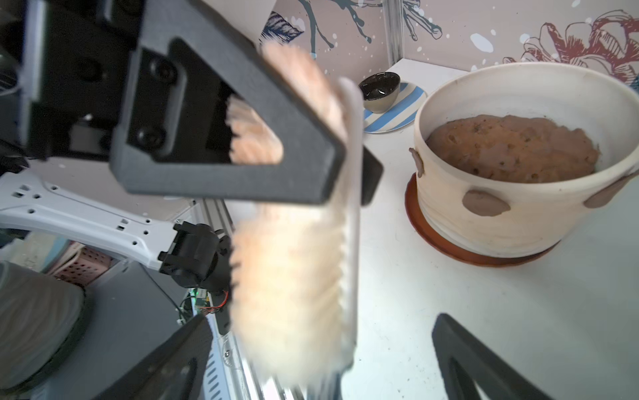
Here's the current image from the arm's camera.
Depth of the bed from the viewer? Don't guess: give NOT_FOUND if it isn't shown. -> NOT_FOUND
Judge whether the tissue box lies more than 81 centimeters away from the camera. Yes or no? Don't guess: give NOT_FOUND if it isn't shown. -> NOT_FOUND
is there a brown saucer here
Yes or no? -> Yes.
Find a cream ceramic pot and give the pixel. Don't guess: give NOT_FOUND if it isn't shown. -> (518, 221)
